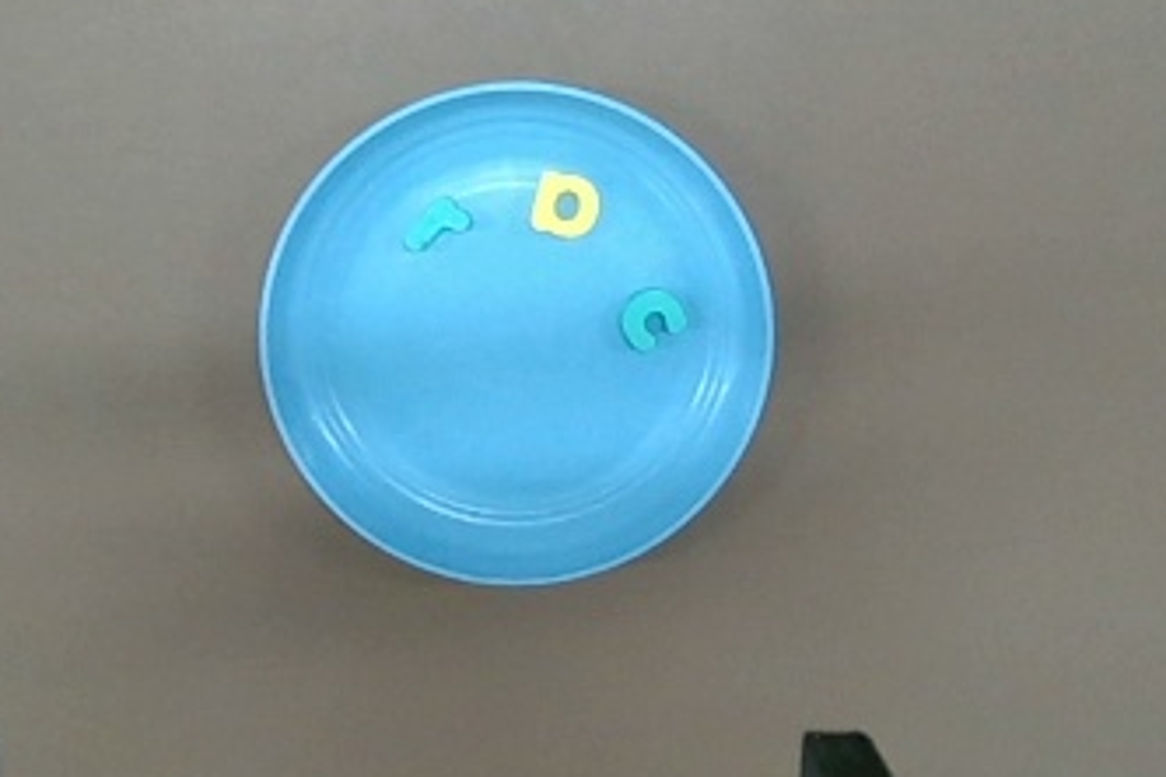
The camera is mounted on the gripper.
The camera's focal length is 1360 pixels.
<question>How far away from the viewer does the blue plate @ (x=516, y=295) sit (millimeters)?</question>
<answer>About 539 mm.</answer>
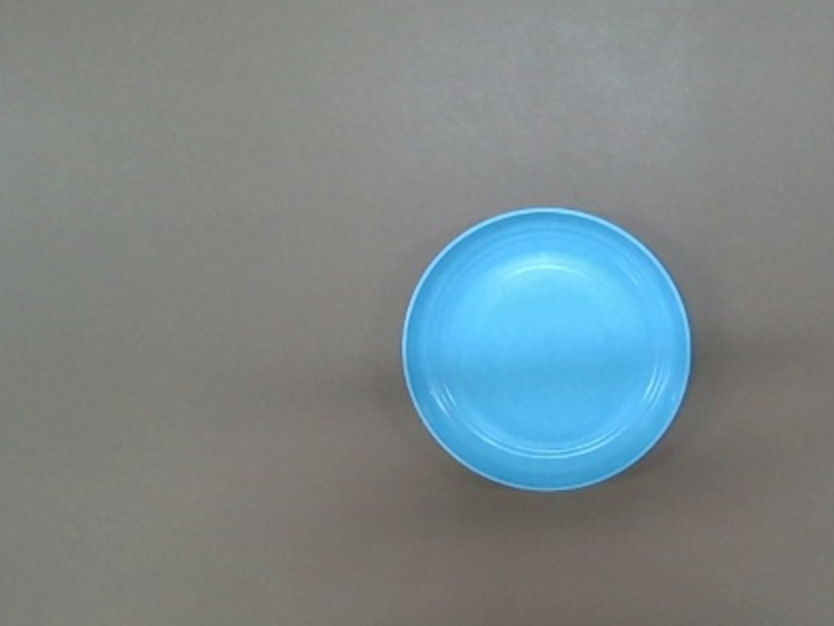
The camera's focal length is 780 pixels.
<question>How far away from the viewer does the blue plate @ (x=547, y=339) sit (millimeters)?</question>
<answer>About 546 mm.</answer>
